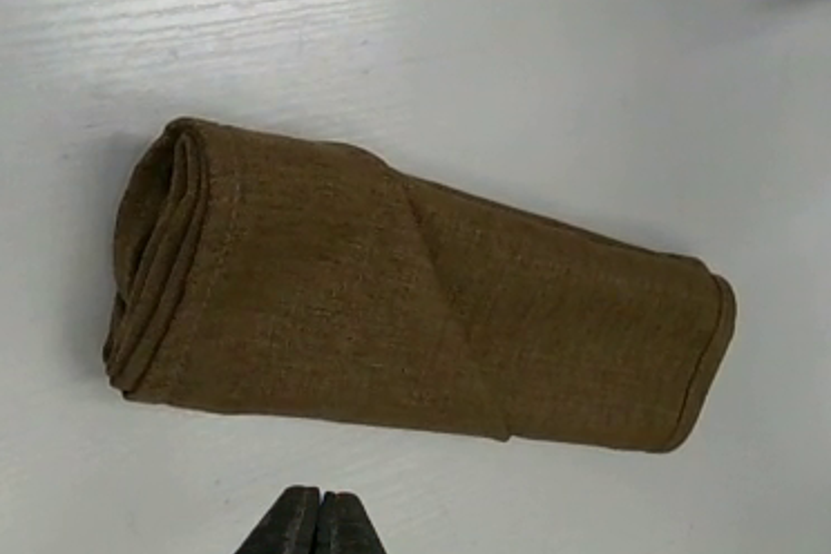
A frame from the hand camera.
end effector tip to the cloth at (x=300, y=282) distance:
0.122 m
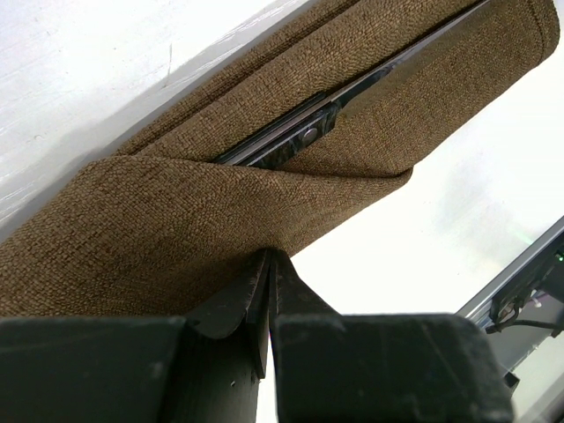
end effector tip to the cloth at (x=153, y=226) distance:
0.058 m
